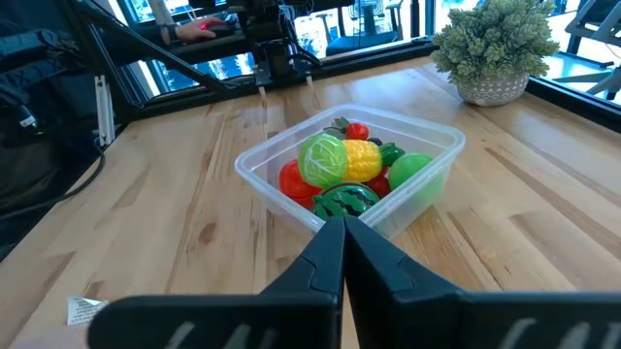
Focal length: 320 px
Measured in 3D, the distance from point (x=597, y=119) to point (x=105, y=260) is 25 inches.
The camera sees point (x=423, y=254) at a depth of 11 inches.
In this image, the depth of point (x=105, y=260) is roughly 14 inches.
